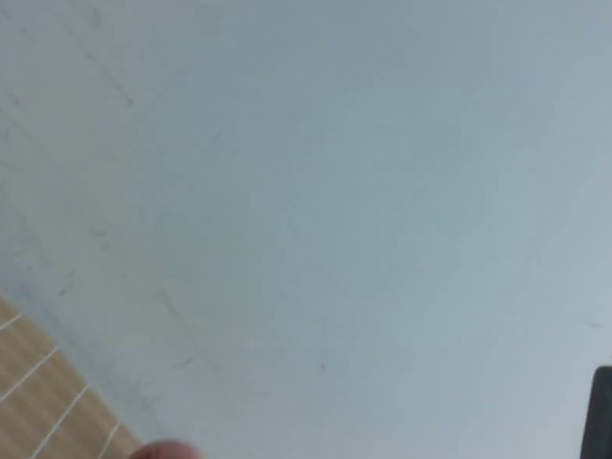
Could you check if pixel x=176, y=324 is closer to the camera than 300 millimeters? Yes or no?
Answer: No.
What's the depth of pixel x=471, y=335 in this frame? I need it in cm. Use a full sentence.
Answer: The z-distance from the camera to pixel x=471, y=335 is 77.4 centimeters.
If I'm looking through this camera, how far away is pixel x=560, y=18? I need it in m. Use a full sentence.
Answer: Pixel x=560, y=18 appears at a camera distance of 0.649 meters.
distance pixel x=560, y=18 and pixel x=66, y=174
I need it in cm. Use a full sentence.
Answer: The distance from pixel x=560, y=18 to pixel x=66, y=174 is 51.1 centimeters.
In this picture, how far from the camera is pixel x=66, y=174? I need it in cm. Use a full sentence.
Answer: Pixel x=66, y=174 lies at roughly 73.7 centimeters from the camera.
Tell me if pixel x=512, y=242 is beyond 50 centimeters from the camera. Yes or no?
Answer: Yes.
